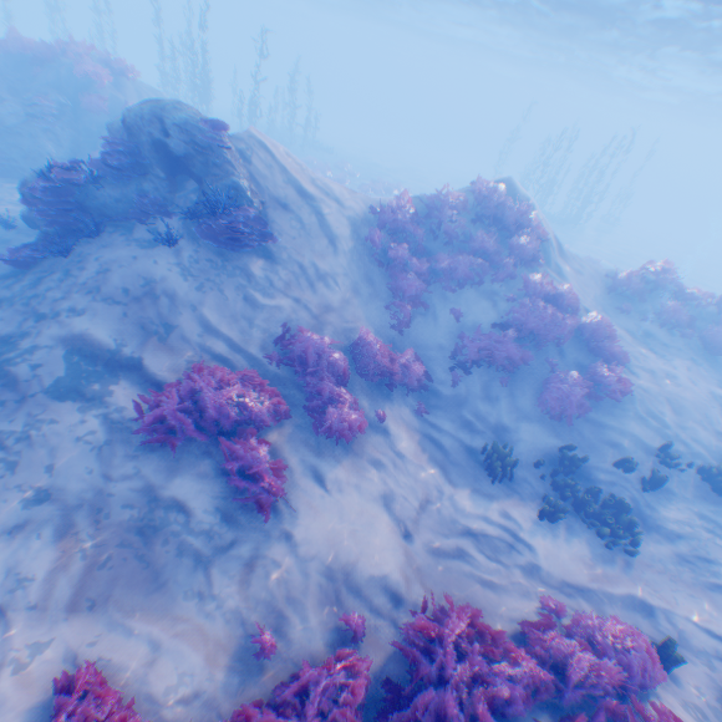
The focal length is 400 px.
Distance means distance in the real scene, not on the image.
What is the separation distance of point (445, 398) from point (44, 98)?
64.1ft

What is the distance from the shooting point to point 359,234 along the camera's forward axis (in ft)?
39.8

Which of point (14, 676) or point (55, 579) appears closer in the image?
point (14, 676)

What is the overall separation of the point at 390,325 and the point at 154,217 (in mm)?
6550

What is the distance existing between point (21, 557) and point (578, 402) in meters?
12.5

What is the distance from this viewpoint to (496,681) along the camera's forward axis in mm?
5177

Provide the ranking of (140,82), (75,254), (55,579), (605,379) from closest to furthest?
(55,579)
(75,254)
(605,379)
(140,82)

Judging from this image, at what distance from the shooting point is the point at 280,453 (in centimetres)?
778

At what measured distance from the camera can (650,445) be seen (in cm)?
1115

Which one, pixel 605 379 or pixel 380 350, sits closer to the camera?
pixel 380 350

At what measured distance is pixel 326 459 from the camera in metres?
8.12

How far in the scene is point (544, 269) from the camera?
1450 cm

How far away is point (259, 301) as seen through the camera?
9.68 m

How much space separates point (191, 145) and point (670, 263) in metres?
18.2

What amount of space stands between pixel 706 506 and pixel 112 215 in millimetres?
16665

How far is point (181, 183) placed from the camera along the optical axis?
10.4 metres

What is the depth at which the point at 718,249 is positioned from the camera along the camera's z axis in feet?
167

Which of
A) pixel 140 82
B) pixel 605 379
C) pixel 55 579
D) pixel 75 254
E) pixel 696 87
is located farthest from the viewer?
pixel 696 87

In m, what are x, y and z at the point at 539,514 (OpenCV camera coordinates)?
(4.24, 3.65, 9.19)

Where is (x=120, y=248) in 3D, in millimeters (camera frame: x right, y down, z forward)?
(-5446, -2539, 9300)

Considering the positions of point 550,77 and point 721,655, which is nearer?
point 721,655

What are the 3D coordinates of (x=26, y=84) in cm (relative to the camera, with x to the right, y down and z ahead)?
(-1452, -1202, 1822)

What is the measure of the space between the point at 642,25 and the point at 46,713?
36.1m
